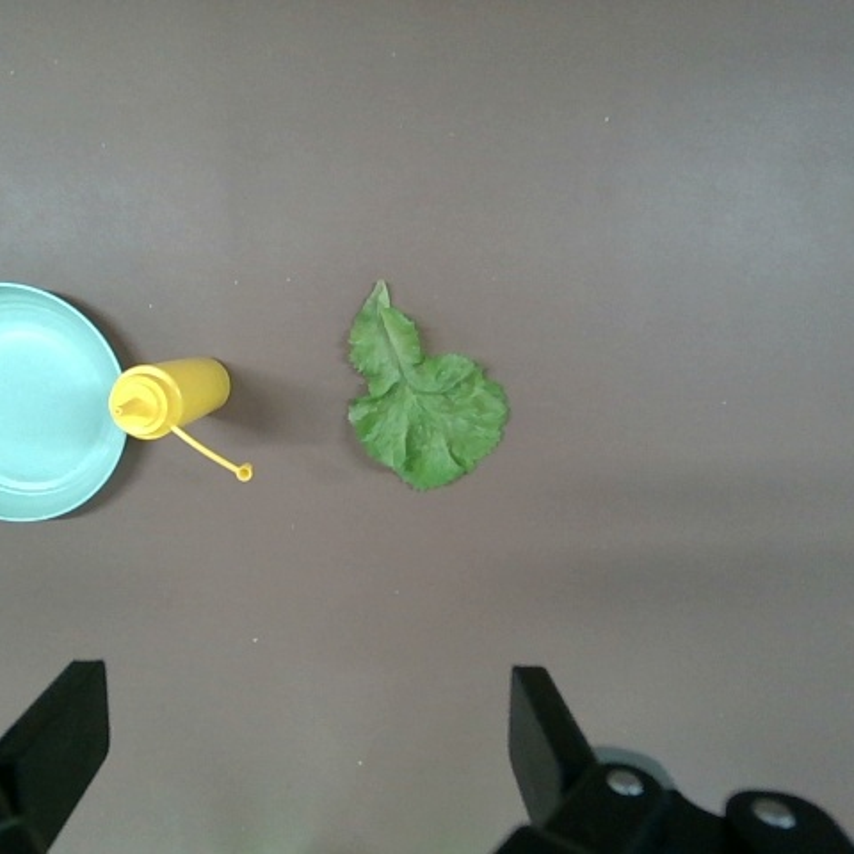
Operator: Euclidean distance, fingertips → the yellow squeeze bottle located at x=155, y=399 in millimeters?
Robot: 298 mm.
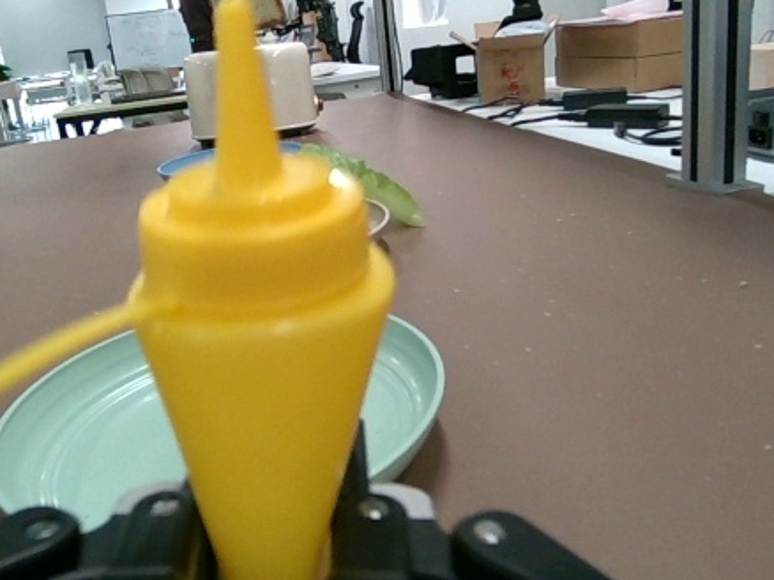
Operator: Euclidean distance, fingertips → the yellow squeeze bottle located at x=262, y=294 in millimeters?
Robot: 87 mm.
